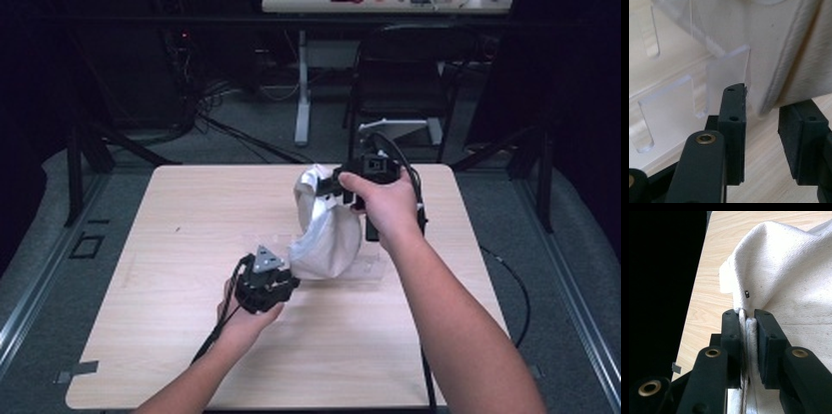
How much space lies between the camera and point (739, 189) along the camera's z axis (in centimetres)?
15.9

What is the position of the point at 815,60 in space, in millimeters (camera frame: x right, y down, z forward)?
(31, -15, 83)

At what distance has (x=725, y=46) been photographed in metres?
0.159

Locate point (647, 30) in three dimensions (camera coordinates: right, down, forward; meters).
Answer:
(-0.057, -0.049, 0.166)

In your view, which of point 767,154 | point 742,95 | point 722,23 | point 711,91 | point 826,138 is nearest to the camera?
point 826,138

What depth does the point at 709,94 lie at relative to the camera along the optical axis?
0.435ft

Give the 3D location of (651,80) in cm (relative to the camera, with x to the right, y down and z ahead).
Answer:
(-6.5, -1.7, 19.8)

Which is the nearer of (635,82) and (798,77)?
(798,77)

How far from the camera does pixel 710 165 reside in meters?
0.064

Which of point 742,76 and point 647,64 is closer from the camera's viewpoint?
point 742,76

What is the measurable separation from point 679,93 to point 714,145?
0.191 feet

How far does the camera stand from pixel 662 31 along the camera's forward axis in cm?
17.3

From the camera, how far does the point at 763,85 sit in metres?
0.104

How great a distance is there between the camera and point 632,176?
6.3cm

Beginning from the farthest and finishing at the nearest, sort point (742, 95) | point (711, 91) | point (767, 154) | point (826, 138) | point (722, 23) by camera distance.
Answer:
point (767, 154) → point (722, 23) → point (711, 91) → point (742, 95) → point (826, 138)

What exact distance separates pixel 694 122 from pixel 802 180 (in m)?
0.085

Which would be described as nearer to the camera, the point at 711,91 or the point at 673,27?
the point at 711,91

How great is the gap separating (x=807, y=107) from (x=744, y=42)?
56 mm

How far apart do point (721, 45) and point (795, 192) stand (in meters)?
0.114

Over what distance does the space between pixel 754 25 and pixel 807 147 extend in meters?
0.064

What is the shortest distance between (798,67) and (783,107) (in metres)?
0.025

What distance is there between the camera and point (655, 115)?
4.91 inches

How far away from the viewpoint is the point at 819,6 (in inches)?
2.86
